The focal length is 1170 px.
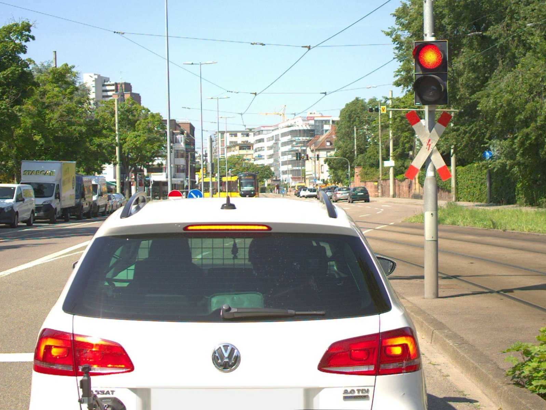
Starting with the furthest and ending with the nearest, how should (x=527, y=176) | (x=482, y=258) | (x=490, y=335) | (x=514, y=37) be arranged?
1. (x=527, y=176)
2. (x=514, y=37)
3. (x=482, y=258)
4. (x=490, y=335)

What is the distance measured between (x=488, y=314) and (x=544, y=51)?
4402cm

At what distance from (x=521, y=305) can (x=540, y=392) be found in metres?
5.48

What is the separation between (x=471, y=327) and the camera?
1113 cm

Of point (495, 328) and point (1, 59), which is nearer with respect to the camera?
point (495, 328)

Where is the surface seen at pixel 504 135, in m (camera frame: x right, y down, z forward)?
(12.58, -3.74, 63.51)

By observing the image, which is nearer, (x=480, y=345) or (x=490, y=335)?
(x=480, y=345)

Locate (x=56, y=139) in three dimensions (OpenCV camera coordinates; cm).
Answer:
(-1196, -357, 6444)

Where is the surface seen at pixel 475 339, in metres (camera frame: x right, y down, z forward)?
(1.77, 1.17, 10.25)

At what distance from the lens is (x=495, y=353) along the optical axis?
374 inches

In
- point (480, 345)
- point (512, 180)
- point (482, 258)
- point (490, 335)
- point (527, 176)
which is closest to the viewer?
point (480, 345)

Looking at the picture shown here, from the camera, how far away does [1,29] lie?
5632 cm

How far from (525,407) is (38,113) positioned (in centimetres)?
5788

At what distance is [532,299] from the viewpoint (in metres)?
13.7

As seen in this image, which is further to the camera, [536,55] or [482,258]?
[536,55]

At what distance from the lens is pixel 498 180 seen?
2716 inches

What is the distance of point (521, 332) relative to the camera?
10.7 metres

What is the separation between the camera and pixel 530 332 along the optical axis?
419 inches

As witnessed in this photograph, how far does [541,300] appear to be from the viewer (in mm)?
13659

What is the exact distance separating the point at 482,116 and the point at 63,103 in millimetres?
22650

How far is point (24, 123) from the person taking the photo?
55.5m

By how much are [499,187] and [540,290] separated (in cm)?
5470

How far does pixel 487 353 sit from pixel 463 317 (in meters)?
2.35
